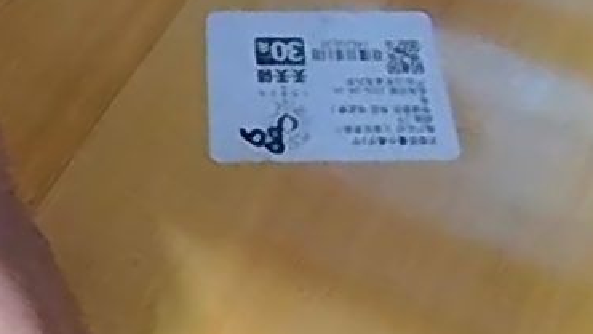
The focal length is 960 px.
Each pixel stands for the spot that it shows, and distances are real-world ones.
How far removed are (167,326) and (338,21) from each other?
0.333ft

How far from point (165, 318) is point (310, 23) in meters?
0.096

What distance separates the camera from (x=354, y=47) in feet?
0.830

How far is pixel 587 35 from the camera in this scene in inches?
17.97

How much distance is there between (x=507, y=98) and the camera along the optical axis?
50.6 cm

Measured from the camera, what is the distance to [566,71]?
477mm

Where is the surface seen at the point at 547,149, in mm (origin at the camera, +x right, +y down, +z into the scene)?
(131, -9, 511)

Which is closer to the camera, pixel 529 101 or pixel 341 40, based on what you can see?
pixel 341 40

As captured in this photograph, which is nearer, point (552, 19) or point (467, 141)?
point (552, 19)

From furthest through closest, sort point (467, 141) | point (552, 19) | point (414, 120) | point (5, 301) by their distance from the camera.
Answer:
1. point (467, 141)
2. point (552, 19)
3. point (414, 120)
4. point (5, 301)

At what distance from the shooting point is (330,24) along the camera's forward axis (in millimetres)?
257

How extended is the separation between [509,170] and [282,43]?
1.022 feet

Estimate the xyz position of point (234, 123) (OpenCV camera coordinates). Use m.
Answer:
(-0.015, -0.010, 0.232)

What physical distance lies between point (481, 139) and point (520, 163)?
24 mm

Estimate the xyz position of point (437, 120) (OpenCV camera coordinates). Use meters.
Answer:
(0.035, -0.011, 0.239)

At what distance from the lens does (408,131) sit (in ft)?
0.779

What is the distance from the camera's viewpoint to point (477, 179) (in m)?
0.547

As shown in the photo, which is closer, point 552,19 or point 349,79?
point 349,79

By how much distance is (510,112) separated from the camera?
1.674 feet

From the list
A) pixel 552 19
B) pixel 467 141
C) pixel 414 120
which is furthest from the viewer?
pixel 467 141

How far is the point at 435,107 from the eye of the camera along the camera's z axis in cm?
24.2
